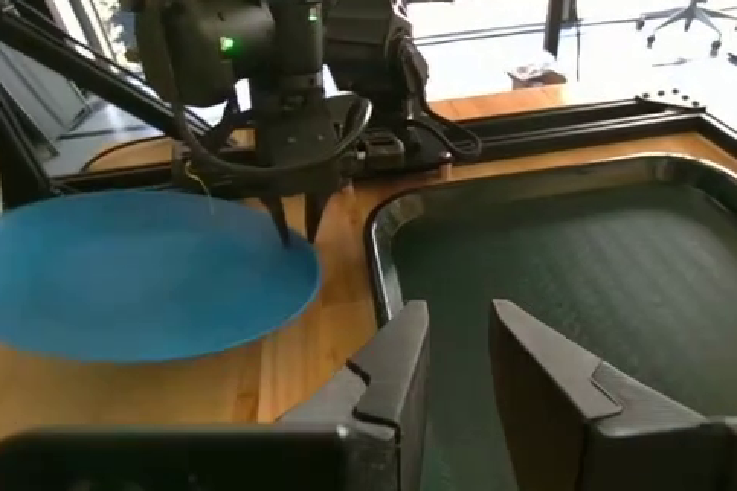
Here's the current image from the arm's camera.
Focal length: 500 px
Measured from the fingertips, the tray at pixel 637,247 is 36 cm away.
